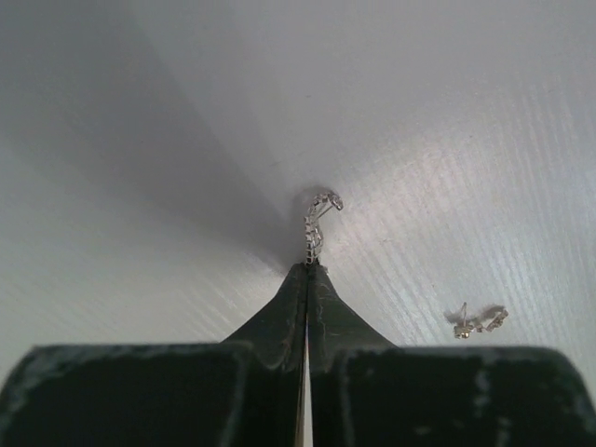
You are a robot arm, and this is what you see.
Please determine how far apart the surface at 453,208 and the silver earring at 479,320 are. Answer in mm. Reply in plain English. The actual distance between the surface at 453,208 and the silver earring at 479,320 is close to 63 mm.
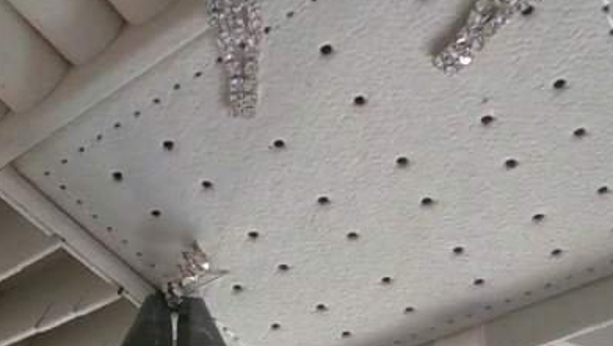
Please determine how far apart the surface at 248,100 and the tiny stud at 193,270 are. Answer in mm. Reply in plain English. The actual distance between the surface at 248,100 and the tiny stud at 193,270 is close to 44 mm.
